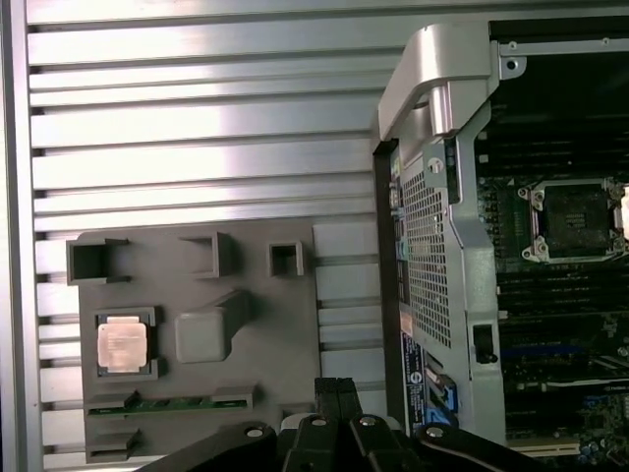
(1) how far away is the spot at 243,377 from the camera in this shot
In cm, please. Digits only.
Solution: 35.8
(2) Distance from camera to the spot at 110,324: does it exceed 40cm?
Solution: no
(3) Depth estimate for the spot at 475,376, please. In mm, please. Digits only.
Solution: 198
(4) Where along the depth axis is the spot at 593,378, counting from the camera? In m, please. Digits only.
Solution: 0.278
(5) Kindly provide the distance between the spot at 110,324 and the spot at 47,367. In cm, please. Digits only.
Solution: 8.6
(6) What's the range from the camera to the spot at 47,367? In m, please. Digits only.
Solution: 0.364
